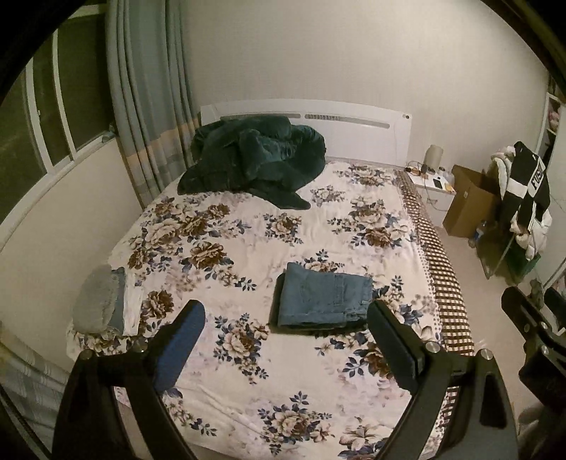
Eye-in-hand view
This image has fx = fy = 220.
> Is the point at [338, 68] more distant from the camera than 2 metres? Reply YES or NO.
NO
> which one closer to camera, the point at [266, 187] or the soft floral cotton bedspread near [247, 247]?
That would be the soft floral cotton bedspread near [247, 247].
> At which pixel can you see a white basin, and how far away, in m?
I can't spot any white basin.
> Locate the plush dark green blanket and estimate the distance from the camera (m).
[255, 159], 1.23 metres
